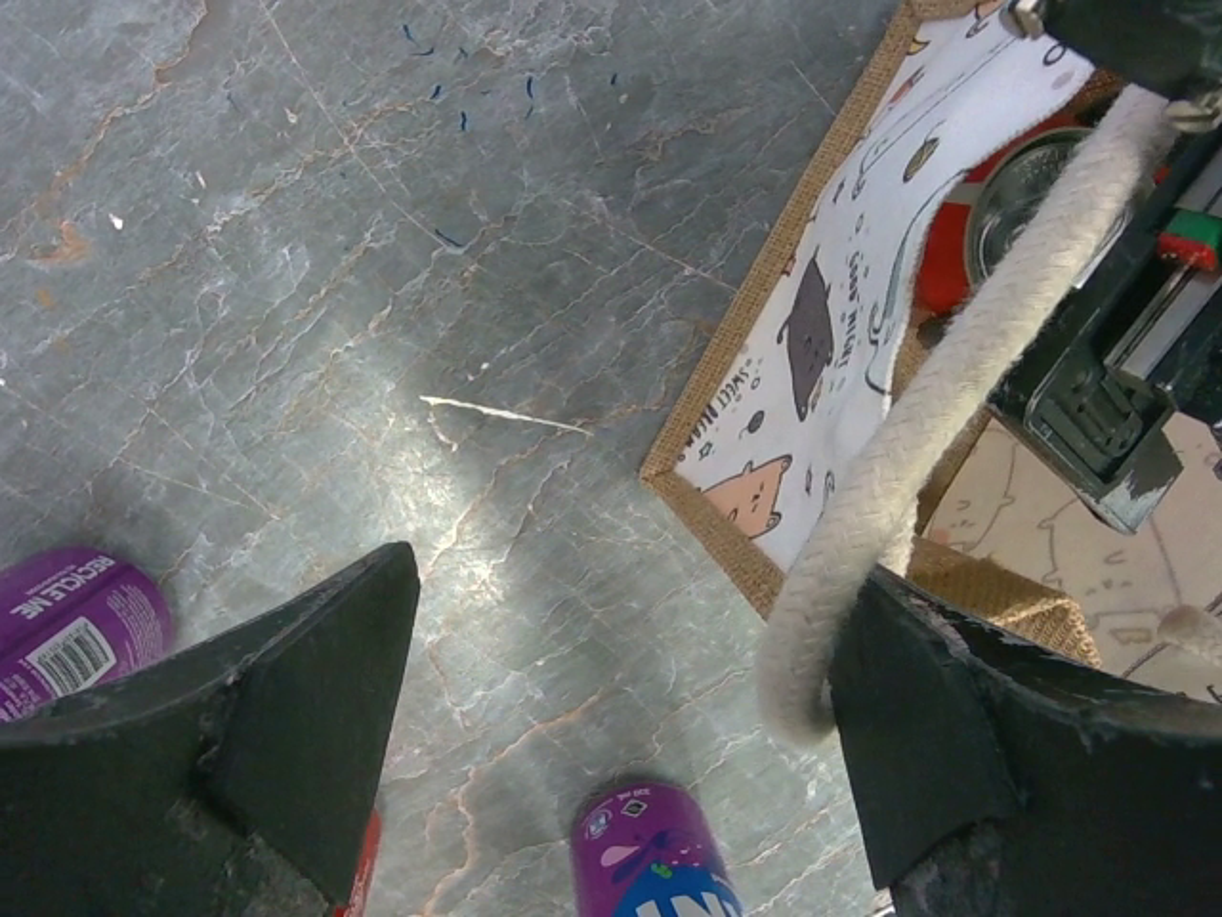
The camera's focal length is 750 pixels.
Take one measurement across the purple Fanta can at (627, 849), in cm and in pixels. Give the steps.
Physical size ≈ 6.3 cm
Endpoints: (571, 849), (715, 849)
Apparent size = 715 - 571 = 144 px
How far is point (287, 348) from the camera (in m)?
0.280
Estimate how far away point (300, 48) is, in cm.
26.0
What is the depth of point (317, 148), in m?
0.267
